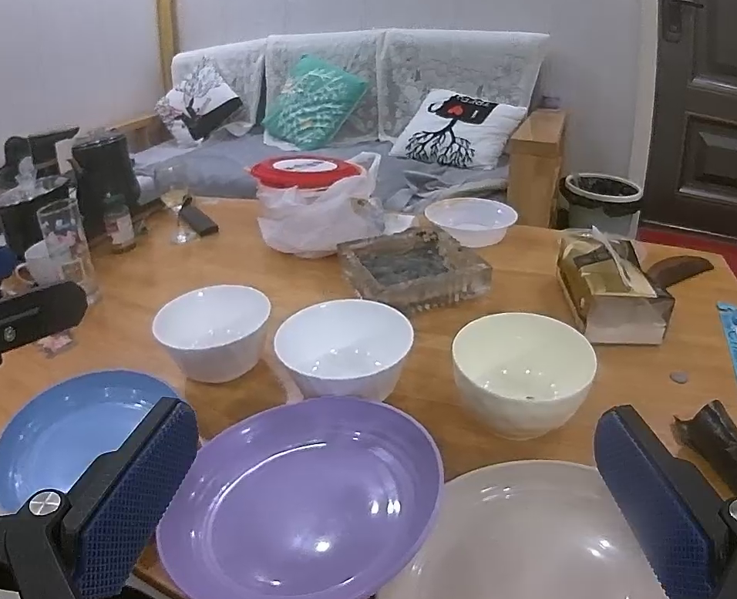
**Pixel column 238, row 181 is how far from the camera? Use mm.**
approx. 1557 mm

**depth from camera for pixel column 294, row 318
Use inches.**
approx. 17 in

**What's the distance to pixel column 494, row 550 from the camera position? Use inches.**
approx. 11 in

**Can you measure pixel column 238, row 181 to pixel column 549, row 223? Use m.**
approx. 1.02 m

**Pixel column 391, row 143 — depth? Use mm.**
approx. 1807 mm

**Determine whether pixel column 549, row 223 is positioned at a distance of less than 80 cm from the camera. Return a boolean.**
false

